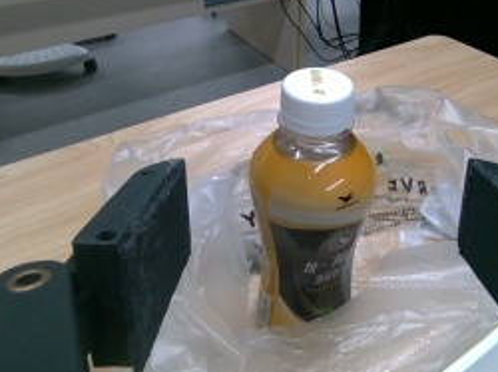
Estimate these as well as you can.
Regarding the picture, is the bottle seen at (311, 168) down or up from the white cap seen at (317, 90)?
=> down
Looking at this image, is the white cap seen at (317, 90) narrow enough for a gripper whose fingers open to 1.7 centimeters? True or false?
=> false
